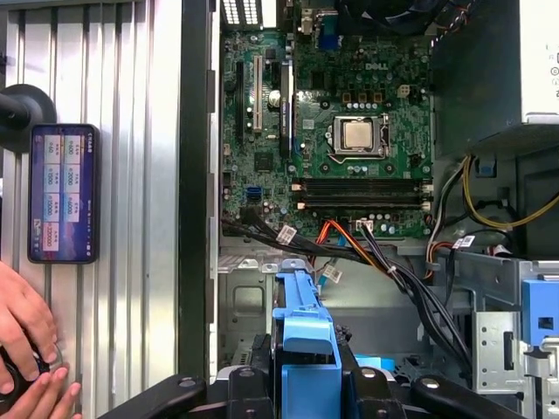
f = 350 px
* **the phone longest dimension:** 165 millimetres
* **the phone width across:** 81 millimetres
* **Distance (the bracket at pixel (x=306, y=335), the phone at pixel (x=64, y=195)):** 399 millimetres
